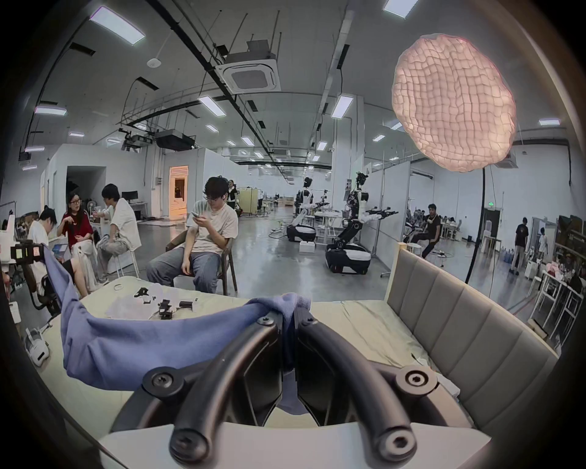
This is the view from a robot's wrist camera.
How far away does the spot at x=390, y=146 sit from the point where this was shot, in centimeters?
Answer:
622.3
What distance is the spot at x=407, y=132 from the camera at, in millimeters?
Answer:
875
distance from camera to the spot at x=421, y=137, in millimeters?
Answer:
799
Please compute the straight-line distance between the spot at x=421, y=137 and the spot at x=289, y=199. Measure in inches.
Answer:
260.6
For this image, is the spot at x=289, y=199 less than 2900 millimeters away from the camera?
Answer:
nope
